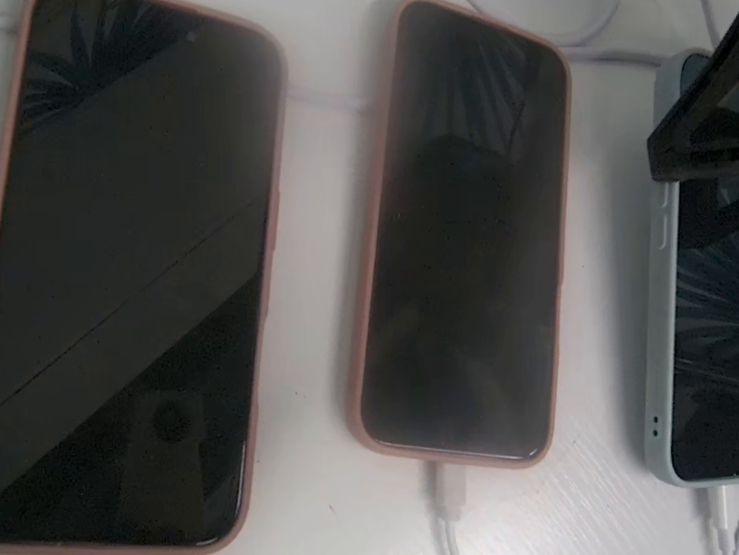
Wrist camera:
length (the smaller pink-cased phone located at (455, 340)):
15 centimetres
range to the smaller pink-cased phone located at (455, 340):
20 centimetres
